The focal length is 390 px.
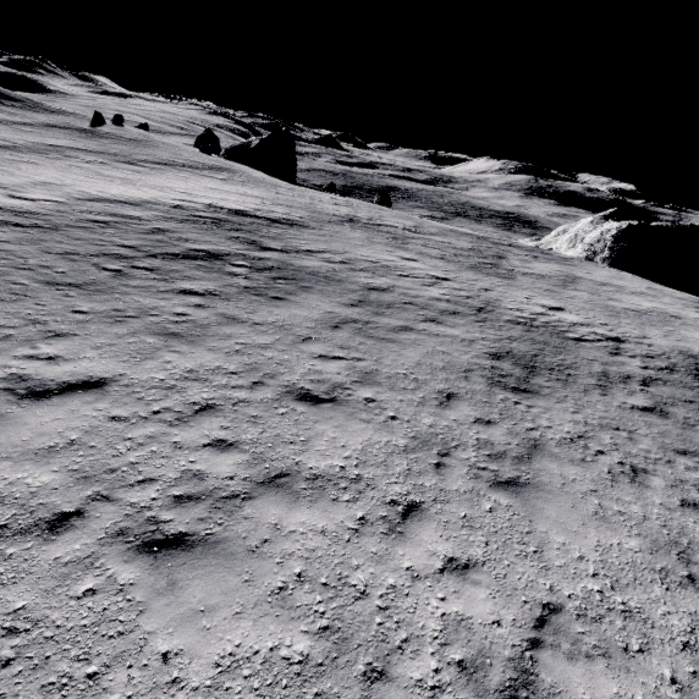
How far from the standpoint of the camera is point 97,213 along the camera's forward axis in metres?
17.2

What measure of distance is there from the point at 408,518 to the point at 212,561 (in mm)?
2932

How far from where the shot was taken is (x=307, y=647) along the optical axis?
4320 millimetres

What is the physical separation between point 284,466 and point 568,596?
451 cm

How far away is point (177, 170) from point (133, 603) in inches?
1437

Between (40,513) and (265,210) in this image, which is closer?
(40,513)

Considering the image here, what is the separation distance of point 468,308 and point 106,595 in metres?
15.1

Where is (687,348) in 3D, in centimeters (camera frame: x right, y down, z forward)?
(1488, -6, 1765)

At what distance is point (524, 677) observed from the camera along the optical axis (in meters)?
4.55

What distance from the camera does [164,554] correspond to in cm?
485

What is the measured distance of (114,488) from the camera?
5.50 m

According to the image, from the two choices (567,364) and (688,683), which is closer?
(688,683)

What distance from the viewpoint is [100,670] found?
3.75 meters

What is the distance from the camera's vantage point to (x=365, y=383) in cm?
955

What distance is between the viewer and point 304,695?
394 cm

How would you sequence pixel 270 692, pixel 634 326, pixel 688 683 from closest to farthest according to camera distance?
pixel 270 692
pixel 688 683
pixel 634 326

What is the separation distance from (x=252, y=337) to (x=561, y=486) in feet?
25.4

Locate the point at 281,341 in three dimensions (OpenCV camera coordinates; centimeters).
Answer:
(-184, -23, 1048)

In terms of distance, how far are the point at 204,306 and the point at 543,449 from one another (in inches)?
375

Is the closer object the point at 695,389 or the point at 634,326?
the point at 695,389

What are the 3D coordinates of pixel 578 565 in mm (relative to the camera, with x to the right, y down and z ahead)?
(3476, 3269, 6115)

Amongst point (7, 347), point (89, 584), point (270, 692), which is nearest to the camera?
point (270, 692)

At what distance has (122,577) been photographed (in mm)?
4508
